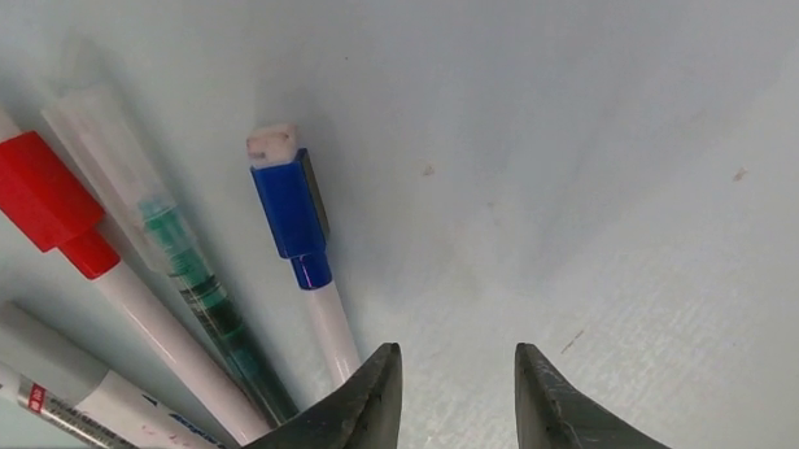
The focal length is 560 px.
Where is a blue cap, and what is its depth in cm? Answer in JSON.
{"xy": [286, 188], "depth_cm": 12.6}
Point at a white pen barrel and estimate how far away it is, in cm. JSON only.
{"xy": [121, 286], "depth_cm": 13.7}
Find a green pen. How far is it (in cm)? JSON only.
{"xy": [86, 116], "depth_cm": 12.1}
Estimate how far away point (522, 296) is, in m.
0.162
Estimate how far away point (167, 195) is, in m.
0.133
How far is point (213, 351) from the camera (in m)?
0.155
